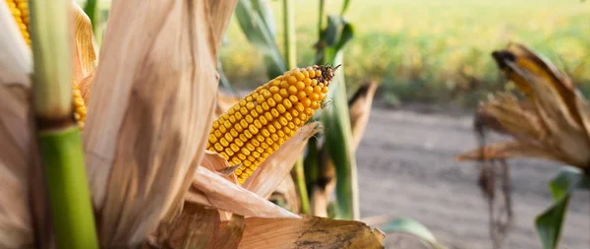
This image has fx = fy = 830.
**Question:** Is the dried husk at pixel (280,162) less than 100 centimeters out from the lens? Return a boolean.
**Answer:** True

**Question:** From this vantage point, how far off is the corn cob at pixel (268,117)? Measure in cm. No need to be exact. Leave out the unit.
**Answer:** 65

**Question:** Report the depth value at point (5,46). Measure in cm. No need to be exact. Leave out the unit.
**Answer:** 50

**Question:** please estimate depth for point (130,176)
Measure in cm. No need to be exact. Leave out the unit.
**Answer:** 51

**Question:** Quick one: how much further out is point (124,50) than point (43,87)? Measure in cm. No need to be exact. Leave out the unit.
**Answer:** 7

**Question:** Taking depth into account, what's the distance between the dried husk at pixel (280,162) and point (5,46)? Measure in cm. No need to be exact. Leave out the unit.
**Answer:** 25

